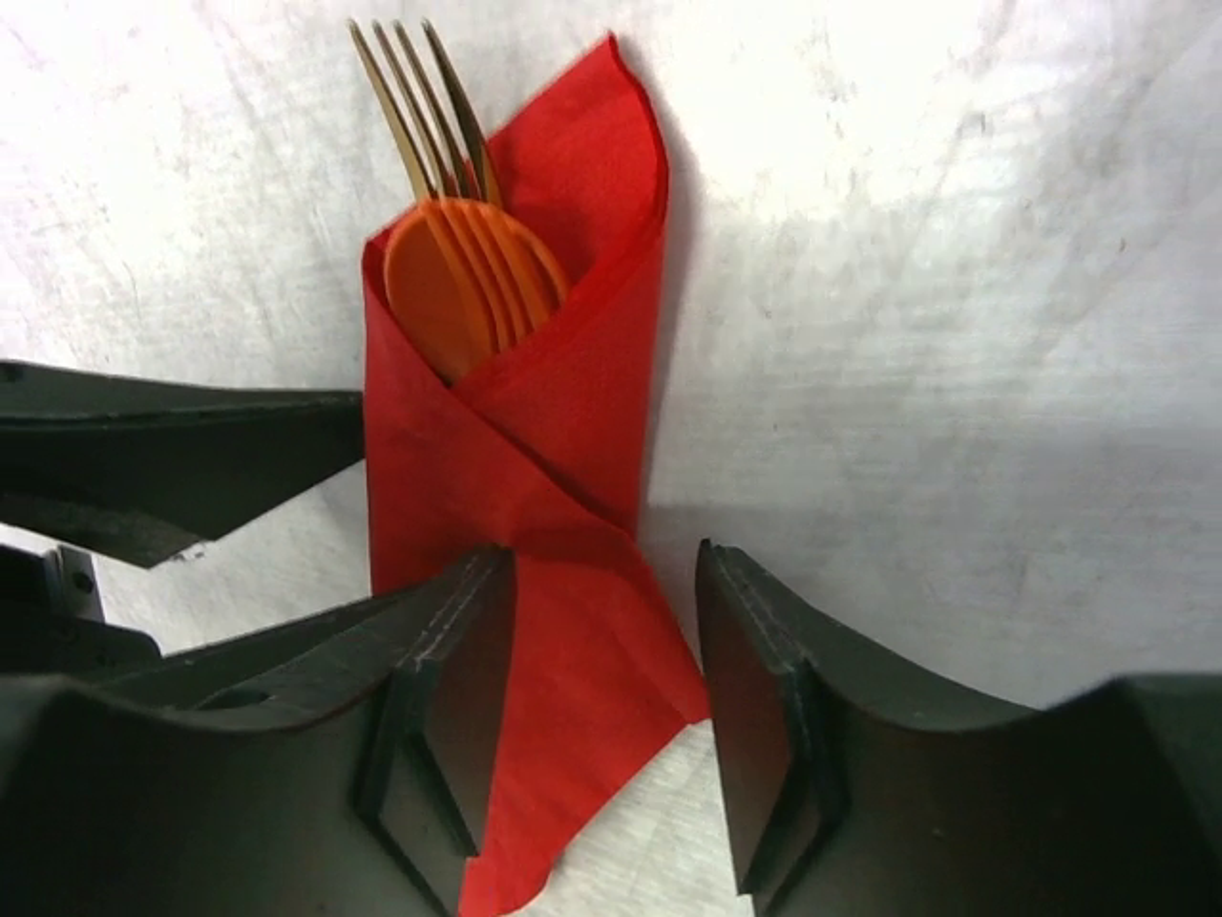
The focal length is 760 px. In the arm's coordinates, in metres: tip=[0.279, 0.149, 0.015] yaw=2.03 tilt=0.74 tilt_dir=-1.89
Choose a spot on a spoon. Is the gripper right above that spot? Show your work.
Spoon: pixel (443, 308)
Where the gripper would land: (605, 541)
Offset right in the picture ≈ -0.031 m
Offset up in the picture ≈ 0.045 m
Picture right, in the arm's axes = (cos(yaw), sin(yaw)) = (cos(2.03), sin(2.03)) = (-0.443, 0.896)
Picture up, in the arm's axes = (-sin(yaw), cos(yaw)) = (-0.896, -0.443)
Move = offset right * picture right + offset up * picture up = -0.031 * (-0.443, 0.896) + 0.045 * (-0.896, -0.443) = (-0.027, -0.048) m
New position = tip + move = (0.279, 0.149) + (-0.027, -0.048) = (0.252, 0.101) m
Distance to move = sqrt((-0.027)^2 + (-0.048)^2) = 0.055 m
Lined up (within 0.02 m)? 0.055 >= 0.02, so no
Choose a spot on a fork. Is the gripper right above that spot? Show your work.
Fork: pixel (411, 106)
Where the gripper would land: (605, 541)
Offset right in the picture ≈ -0.046 m
Offset up in the picture ≈ 0.082 m
Picture right, in the arm's axes = (cos(yaw), sin(yaw)) = (cos(2.03), sin(2.03)) = (-0.443, 0.896)
Picture up, in the arm's axes = (-sin(yaw), cos(yaw)) = (-0.896, -0.443)
Move = offset right * picture right + offset up * picture up = -0.046 * (-0.443, 0.896) + 0.082 * (-0.896, -0.443) = (-0.053, -0.078) m
New position = tip + move = (0.279, 0.149) + (-0.053, -0.078) = (0.226, 0.071) m
Distance to move = sqrt((-0.053)^2 + (-0.078)^2) = 0.094 m
Lined up (within 0.02 m)? 0.094 >= 0.02, so no
